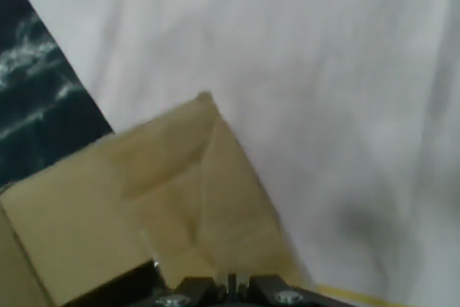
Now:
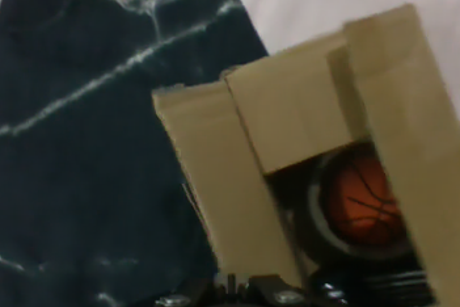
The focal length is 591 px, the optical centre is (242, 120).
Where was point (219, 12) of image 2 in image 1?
[57, 97]
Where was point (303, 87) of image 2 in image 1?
[92, 203]
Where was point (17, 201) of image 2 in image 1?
out of view
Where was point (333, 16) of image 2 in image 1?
[184, 89]
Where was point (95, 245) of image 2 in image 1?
out of view
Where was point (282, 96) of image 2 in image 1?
[68, 216]
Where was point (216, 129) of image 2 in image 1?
out of view
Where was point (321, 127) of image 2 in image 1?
[117, 249]
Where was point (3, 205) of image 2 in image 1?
out of view
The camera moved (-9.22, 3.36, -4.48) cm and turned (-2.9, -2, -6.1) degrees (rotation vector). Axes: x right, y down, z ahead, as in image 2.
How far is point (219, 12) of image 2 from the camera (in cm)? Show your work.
Same point in image 1: (57, 97)
Lens distortion: small
Corrected for the turn = (57, 97) rotated by (2.9, 2, 6.1) degrees = (84, 49)
Shift in x = 84 - 219 = -135 px
Pixels from centre = 84 - 242 = -158 px
Depth = (focal length * move right - pixels from centre * move ahead) / shift = (591 * (-9.22) - (-158) * (-4.48)) / (-135) = (-5449.02 - 707.84) / (-135) = -6156.86 / (-135) = 45.6 cm
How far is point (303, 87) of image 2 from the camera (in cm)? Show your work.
Same point in image 1: (92, 203)
Lens distortion: small
Corrected for the turn = (92, 203) rotated by (2.9, 2, 6.1) degrees = (108, 157)
Shift in x = 108 - 303 = -195 px
Pixels from centre = 108 - 242 = -134 px
Depth = (focal length * move right - pixels from centre * move ahead) / shift = (591 * (-9.22) - (-134) * (-4.48)) / (-195) = (-5449.02 - 600.32) / (-195) = -6049.34 / (-195) = 31.0 cm
